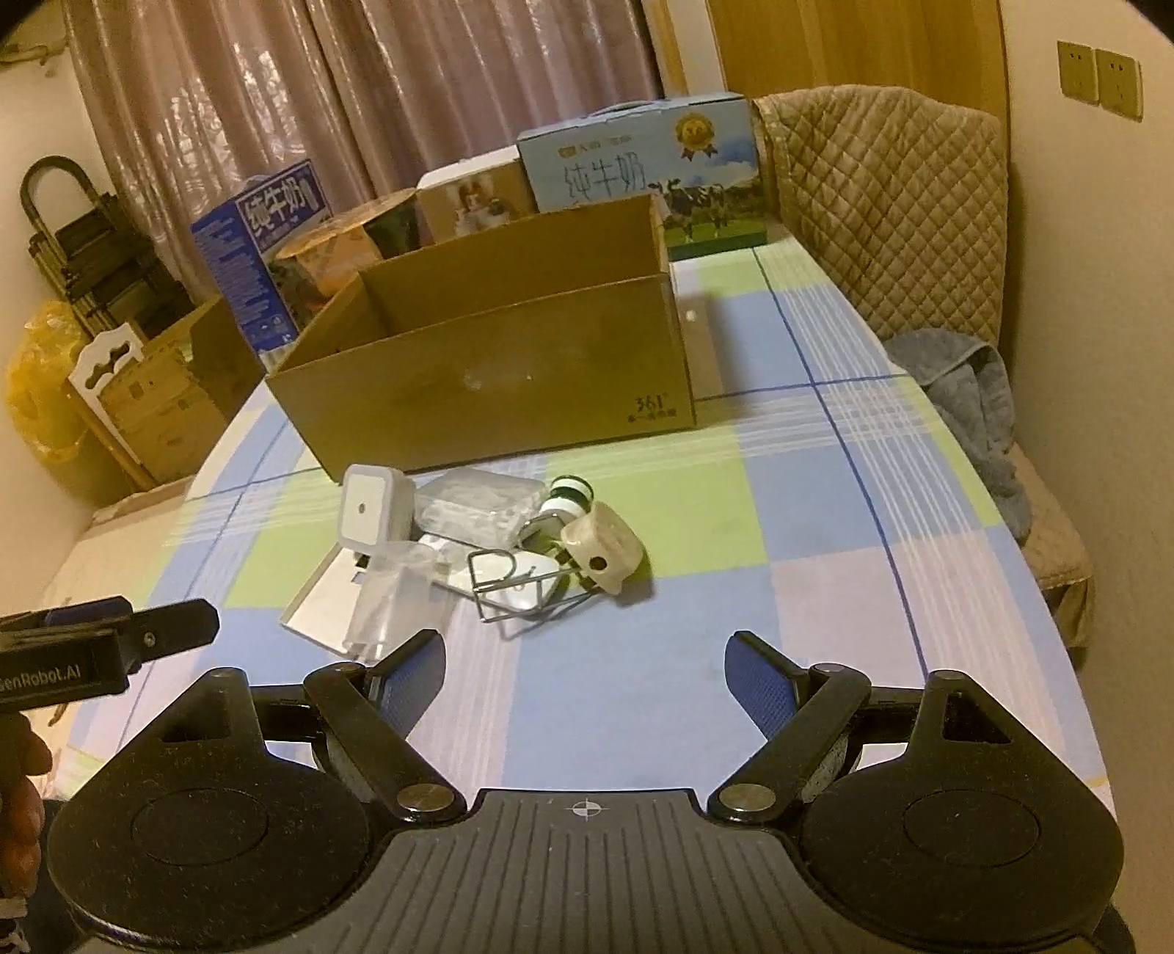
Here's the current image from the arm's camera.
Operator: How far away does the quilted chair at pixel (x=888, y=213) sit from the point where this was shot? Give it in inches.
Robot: around 24.8 inches
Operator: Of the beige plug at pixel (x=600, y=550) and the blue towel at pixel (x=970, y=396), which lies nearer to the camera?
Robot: the beige plug
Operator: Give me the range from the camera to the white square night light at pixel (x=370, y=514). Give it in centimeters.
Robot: around 37.6 centimeters
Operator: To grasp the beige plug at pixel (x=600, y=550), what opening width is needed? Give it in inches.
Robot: around 1.7 inches
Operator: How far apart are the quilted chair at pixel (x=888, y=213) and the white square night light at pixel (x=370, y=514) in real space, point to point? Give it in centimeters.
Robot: around 78.0 centimeters
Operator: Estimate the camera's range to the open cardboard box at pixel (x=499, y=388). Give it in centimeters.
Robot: around 39.2 centimeters
